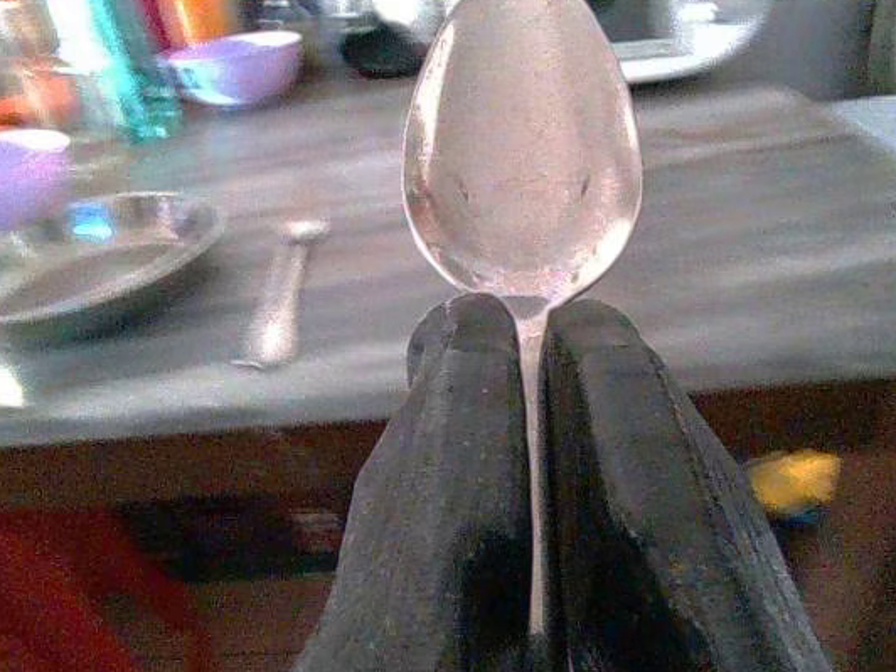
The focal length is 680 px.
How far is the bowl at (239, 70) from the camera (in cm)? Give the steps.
Actual size ≈ 13.1 cm
Endpoints: (177, 83), (301, 58)
Apparent size = √((301 - 177)² + (83 - 58)²) = 126 px
Distance from the camera = focal length × actual size / apparent size = 680 × 13.1 / 126 = 70.7 cm
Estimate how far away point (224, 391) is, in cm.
29.1
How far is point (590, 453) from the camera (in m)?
0.07
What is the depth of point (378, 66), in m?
0.76
